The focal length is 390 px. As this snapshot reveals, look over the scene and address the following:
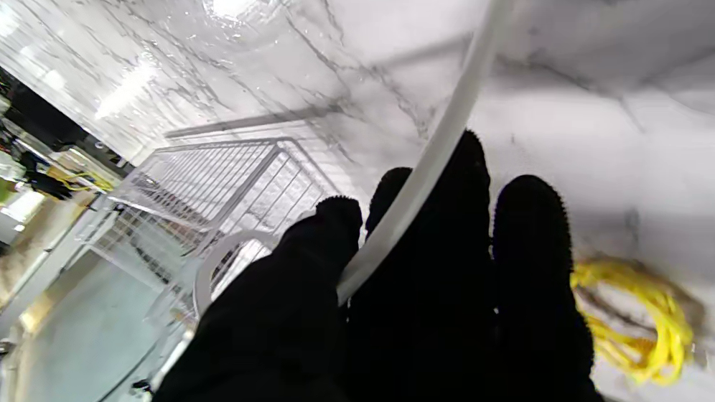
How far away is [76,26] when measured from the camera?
0.35 metres

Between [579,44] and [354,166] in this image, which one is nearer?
[579,44]

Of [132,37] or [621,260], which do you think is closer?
[621,260]

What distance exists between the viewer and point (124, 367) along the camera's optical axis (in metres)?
1.48

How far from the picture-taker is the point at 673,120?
12.9 cm

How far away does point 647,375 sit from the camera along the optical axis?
0.23 metres

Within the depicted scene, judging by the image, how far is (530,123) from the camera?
0.536ft

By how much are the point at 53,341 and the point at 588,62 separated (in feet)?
8.60

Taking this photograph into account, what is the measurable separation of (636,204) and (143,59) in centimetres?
36.2

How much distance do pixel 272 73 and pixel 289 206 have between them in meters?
0.24

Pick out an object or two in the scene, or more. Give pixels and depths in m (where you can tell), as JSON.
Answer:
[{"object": "drawer", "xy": [227, 181]}, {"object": "cord", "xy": [441, 131]}, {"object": "yellow coil", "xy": [635, 324], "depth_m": 0.257}]

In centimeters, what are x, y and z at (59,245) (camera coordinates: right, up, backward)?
(-232.5, -34.5, -305.7)

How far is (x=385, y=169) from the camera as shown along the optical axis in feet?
0.87

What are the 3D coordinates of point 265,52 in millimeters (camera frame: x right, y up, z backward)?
(-52, 85, -226)

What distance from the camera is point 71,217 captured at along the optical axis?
11.198 ft

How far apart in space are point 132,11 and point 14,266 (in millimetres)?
4293

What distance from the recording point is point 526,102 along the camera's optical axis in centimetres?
15.6

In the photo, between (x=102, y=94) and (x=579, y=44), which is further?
(x=102, y=94)
